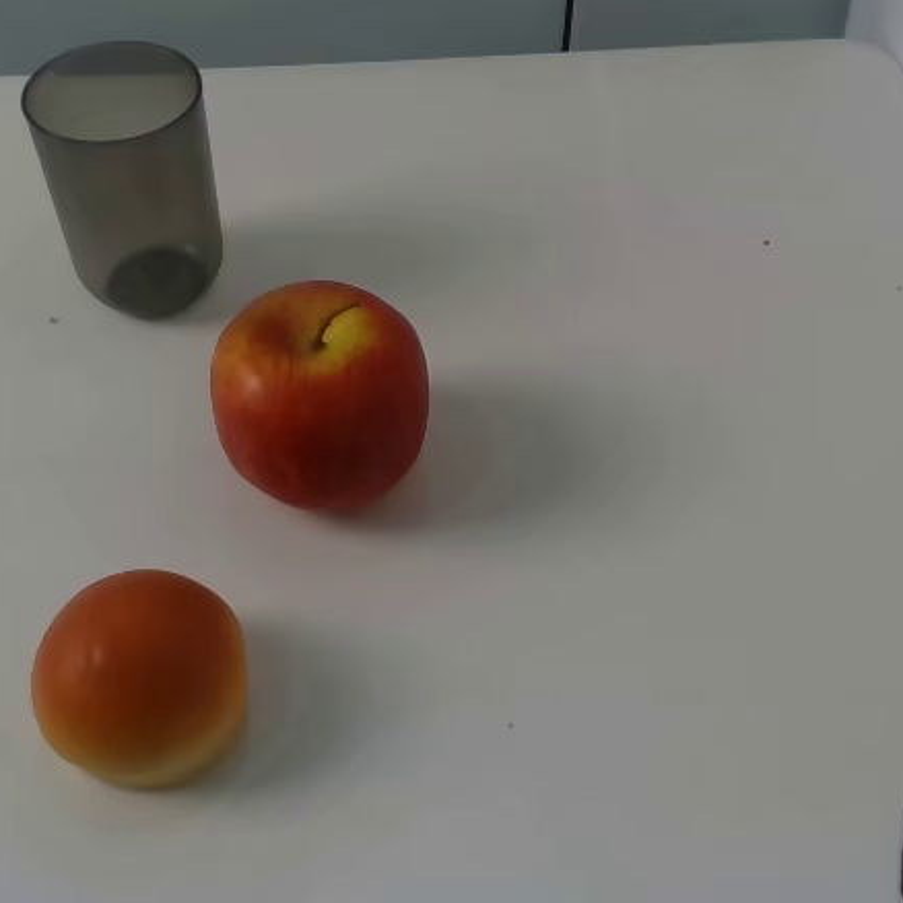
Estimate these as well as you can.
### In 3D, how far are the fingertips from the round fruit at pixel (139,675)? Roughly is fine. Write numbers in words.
Twenty-six centimetres

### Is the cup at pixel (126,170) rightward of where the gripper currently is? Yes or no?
No

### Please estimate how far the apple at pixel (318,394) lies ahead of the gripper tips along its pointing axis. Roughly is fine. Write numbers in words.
Twenty-eight centimetres

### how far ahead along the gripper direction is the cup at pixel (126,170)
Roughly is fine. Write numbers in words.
Thirty-seven centimetres

